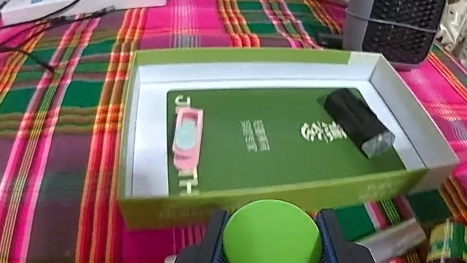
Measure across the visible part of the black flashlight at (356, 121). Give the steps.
Physical size: about 2.9 cm
Edges: (344, 132), (371, 109)
Size in pixels = sqrt((371 - 344)^2 + (132 - 109)^2) = 35 px
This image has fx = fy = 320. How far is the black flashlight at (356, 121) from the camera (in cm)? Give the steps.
Depth = focal length * physical size / size in pixels = 320 * 2.9 / 35 = 26.5 cm
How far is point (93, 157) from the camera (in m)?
0.21
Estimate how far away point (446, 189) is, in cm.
24.1
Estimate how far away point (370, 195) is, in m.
0.21
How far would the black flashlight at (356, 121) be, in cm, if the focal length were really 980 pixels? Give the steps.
Depth = focal length * physical size / size in pixels = 980 * 2.9 / 35 = 81.2 cm
